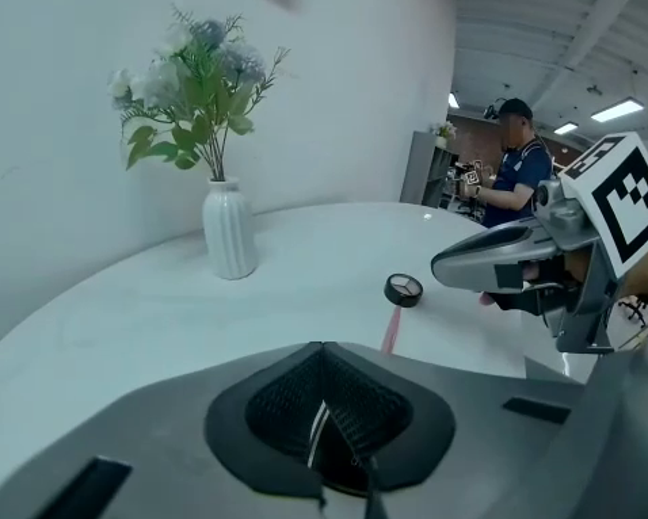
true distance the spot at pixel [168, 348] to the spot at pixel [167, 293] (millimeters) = 85
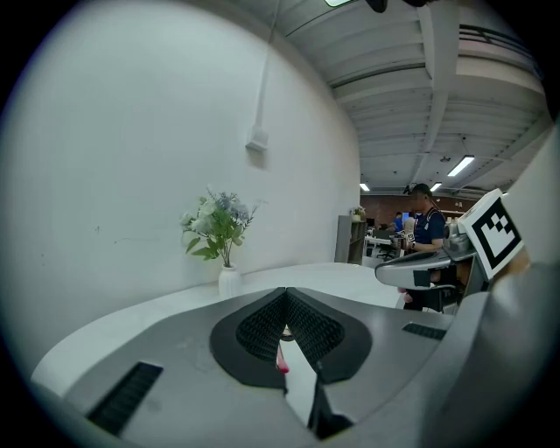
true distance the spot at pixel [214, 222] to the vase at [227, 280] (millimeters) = 146
